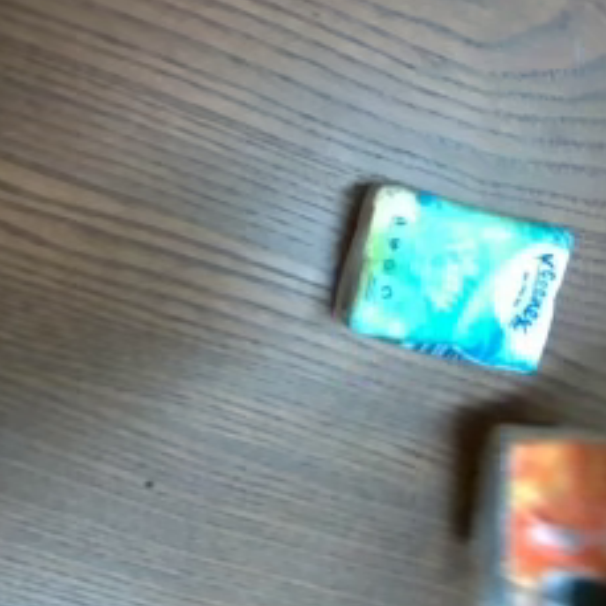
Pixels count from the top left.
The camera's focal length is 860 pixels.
Would the green-and-teal packet located at (451, 271) make it through a 0.11 meters-wide passage? (Y/N) Answer: Y.
What is the length of the green-and-teal packet located at (451, 271) at its widest or tallest, whichever is longer? Answer: Roughly 0.076 meters.
camera to the green-and-teal packet located at (451, 271) distance pls Answer: Roughly 0.298 meters.
